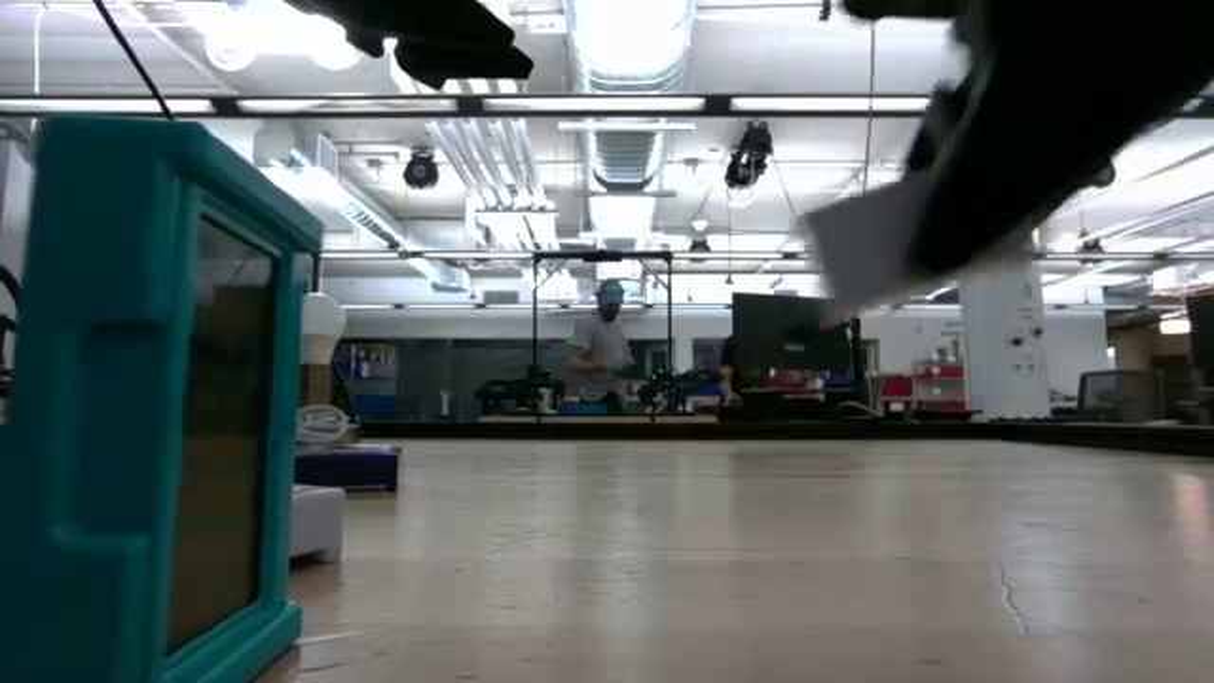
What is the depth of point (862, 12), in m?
0.231
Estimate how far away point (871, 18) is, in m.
0.231
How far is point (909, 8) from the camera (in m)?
0.226
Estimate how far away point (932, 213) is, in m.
0.178
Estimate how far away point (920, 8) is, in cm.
22.4
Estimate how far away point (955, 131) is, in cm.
20.7
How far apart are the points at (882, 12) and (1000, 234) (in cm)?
10.6
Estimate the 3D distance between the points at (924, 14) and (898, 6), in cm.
1.0
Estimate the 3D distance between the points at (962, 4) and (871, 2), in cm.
3.0
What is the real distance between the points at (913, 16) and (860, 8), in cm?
1.9
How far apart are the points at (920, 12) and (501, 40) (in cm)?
19.5
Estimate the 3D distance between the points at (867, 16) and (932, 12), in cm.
2.2
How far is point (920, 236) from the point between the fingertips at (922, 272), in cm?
1.3
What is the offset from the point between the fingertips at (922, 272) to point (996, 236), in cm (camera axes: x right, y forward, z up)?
1.3, -1.5, 0.8
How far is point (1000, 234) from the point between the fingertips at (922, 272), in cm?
2.2
